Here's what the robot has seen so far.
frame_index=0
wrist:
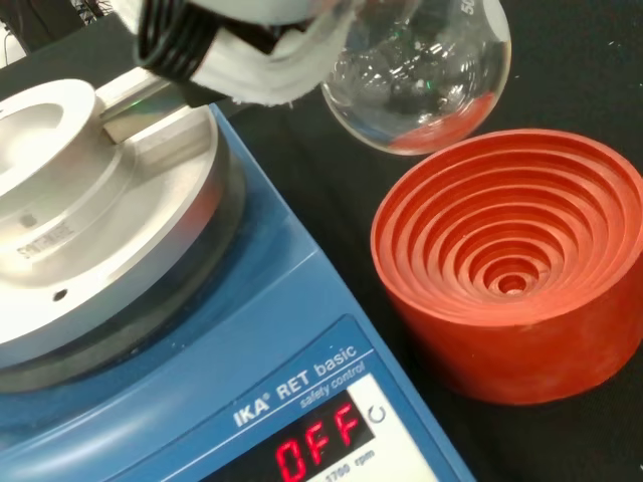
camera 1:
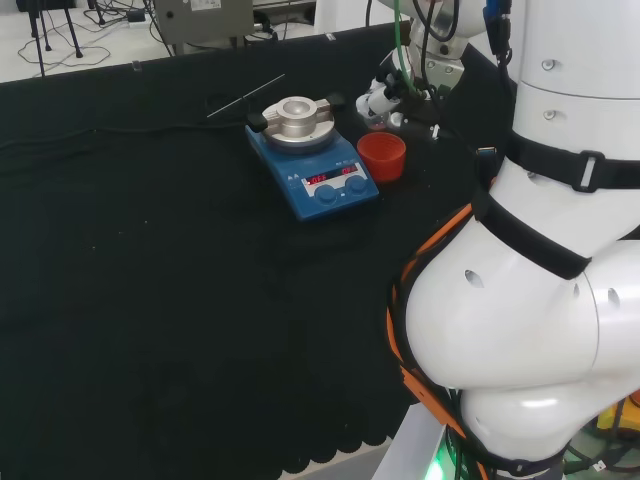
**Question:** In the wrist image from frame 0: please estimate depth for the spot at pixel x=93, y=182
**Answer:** 21.8 centimetres.

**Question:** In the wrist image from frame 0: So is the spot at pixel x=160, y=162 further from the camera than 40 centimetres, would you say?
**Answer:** No.

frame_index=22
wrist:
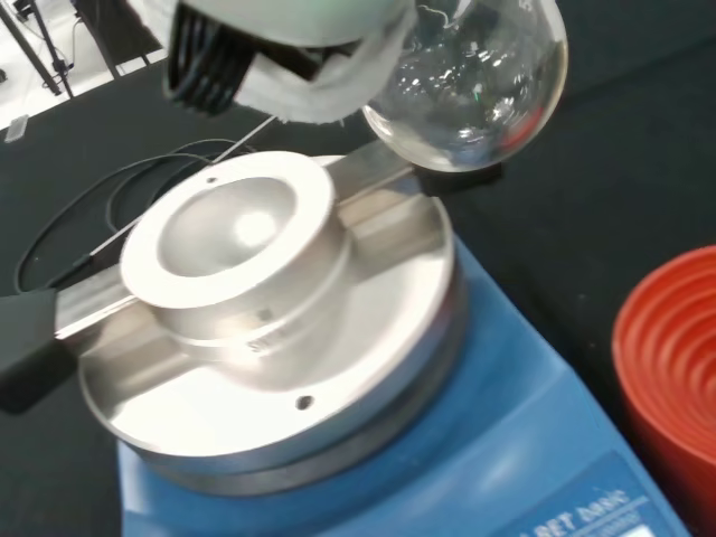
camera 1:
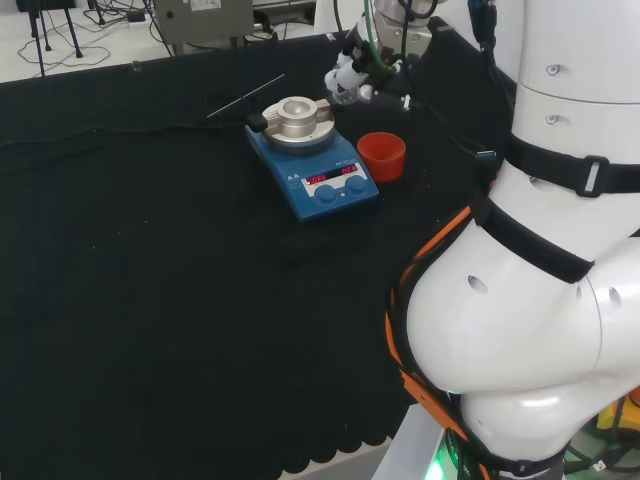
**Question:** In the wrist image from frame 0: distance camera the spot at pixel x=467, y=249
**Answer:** 24.9 centimetres.

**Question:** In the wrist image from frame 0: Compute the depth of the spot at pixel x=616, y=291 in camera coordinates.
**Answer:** 18.9 centimetres.

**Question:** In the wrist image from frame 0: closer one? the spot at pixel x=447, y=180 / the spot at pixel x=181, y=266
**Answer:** The spot at pixel x=181, y=266.

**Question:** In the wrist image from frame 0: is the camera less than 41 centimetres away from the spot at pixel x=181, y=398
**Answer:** Yes.

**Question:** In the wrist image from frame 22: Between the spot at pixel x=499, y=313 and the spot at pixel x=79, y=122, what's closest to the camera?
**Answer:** The spot at pixel x=499, y=313.

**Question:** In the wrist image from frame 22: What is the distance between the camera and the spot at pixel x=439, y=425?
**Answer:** 22.5 centimetres.

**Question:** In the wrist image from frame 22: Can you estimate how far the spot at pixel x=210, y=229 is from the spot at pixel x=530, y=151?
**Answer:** 24.4 centimetres.

